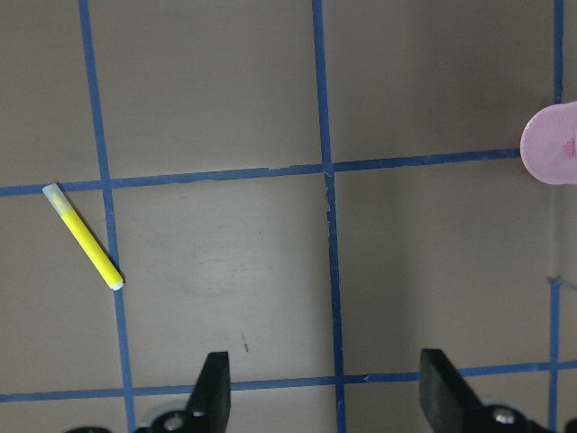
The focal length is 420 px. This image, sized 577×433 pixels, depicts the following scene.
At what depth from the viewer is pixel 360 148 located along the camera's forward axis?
44.2 centimetres

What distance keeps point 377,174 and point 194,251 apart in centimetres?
21.5

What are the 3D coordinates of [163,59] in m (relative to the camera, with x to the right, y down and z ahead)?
(-0.132, -0.165, 0.434)

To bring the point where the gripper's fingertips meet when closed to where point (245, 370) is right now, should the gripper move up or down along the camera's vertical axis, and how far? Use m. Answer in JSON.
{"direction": "down", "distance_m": 0.115}

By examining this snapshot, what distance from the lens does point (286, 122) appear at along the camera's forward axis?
440 mm

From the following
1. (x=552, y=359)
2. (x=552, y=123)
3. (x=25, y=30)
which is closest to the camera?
(x=552, y=123)

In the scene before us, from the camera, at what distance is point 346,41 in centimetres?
42.9

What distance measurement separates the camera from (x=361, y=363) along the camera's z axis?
47.1cm

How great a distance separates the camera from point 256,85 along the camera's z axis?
436 mm

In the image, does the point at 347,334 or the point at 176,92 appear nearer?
the point at 176,92

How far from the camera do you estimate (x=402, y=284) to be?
46.0 centimetres

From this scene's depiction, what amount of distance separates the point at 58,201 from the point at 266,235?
223 millimetres

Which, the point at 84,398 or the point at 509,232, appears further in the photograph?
the point at 84,398

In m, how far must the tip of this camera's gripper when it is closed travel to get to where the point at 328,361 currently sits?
0.33

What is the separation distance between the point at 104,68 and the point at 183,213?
171 mm

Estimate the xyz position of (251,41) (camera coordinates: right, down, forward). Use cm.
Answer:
(-4.1, -18.2, 43.1)

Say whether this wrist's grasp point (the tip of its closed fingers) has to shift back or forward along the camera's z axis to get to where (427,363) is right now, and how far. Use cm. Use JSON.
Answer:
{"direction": "back", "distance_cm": 1.9}

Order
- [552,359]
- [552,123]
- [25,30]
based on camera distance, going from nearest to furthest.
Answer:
[552,123] < [25,30] < [552,359]

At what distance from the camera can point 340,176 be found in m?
0.45

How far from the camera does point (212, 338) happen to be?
0.47 meters

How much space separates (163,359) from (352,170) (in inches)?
11.76

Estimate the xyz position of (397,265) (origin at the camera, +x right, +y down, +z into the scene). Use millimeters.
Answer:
(116, 52, 457)

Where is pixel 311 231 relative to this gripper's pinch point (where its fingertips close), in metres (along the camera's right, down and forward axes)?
(0.010, -0.043, 0.293)

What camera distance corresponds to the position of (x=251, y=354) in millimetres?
471

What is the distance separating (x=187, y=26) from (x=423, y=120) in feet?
0.86

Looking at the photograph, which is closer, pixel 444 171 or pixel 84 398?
pixel 444 171

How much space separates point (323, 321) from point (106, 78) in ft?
1.14
